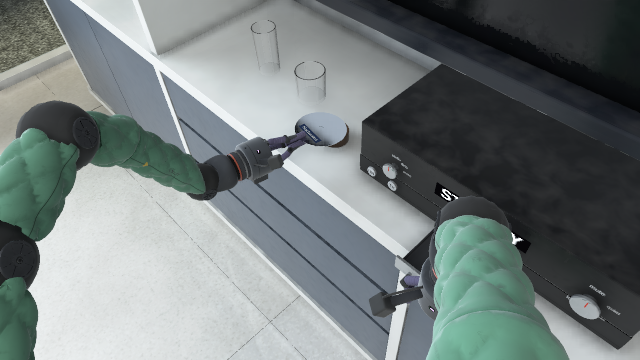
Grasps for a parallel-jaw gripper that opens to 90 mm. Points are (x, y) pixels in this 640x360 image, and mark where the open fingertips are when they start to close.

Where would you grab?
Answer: [[295, 88], [328, 84]]

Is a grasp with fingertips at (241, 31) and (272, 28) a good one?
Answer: No

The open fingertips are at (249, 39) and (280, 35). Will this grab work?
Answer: Yes

